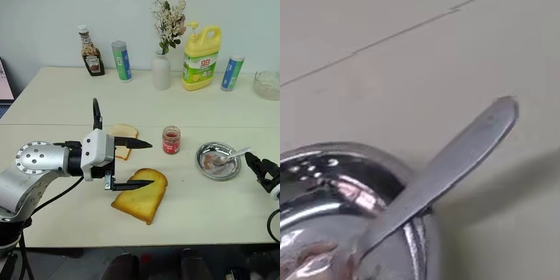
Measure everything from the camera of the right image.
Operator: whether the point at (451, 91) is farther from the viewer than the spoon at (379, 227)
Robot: yes
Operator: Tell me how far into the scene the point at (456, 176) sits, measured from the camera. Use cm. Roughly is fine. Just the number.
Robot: 18
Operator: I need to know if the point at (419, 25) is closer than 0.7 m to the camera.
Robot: yes
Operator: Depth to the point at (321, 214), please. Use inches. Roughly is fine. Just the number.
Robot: 9
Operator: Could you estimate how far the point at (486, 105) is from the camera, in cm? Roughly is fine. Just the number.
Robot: 24
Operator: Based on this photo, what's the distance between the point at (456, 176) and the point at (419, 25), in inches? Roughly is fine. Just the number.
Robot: 6
